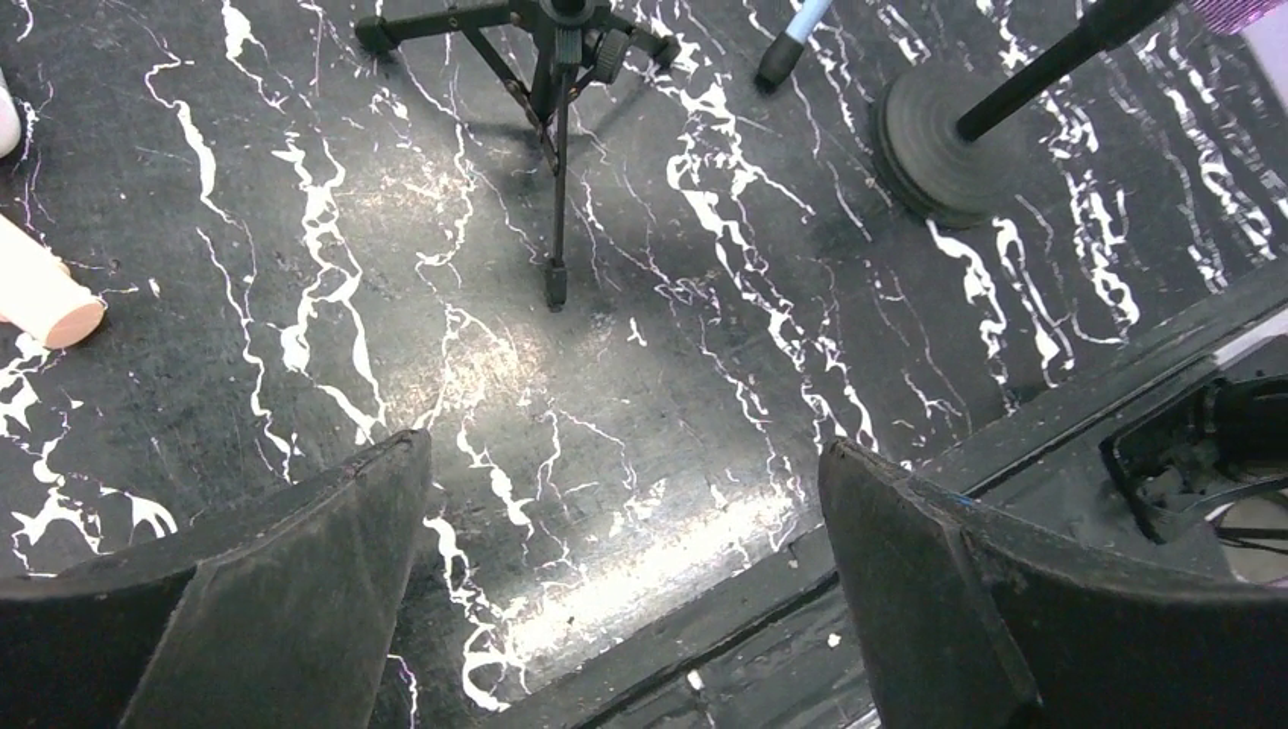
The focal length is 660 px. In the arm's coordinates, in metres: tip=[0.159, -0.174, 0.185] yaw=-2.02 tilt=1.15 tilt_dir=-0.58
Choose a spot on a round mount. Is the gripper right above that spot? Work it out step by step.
Round mount: at (945, 173)
Where the gripper would land: (525, 494)
Error right in the picture ≈ 0.243 m
Error up in the picture ≈ 0.195 m
Picture right, in the arm's axes = (cos(yaw), sin(yaw)) = (cos(-2.02), sin(-2.02)) = (-0.434, -0.901)
Picture up, in the arm's axes = (-sin(yaw), cos(yaw)) = (0.901, -0.434)
Move = error right × picture right + error up × picture up = 0.243 × (-0.434, -0.901) + 0.195 × (0.901, -0.434) = (0.070, -0.304) m
New position = tip + move = (0.159, -0.174) + (0.070, -0.304) = (0.229, -0.478) m
Length of the move = √(0.070² + (-0.304)²) = 0.312 m
Lined up (within 0.02 m)? 0.312 ≥ 0.02, so no
